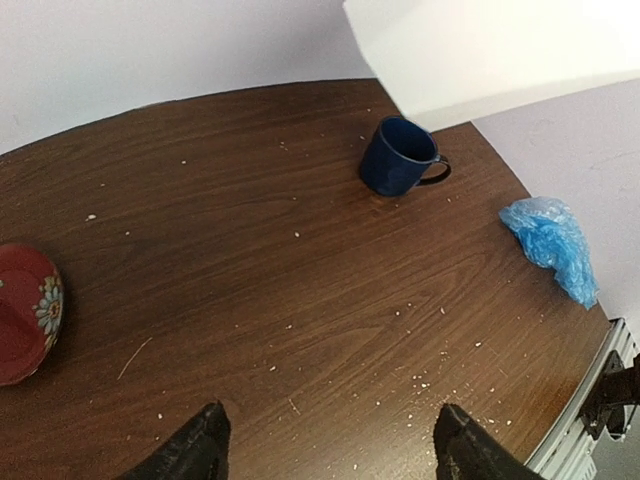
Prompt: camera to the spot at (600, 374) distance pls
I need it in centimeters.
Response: 44 centimeters.

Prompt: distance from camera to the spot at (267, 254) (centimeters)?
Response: The spot at (267, 254) sits about 38 centimeters away.

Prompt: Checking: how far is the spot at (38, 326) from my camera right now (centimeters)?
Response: About 25 centimeters.

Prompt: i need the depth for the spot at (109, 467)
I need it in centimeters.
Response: About 22 centimeters.

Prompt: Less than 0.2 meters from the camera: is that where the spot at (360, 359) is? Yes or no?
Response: No

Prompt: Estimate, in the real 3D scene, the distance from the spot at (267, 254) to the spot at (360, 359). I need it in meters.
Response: Around 0.16 meters, point to point.

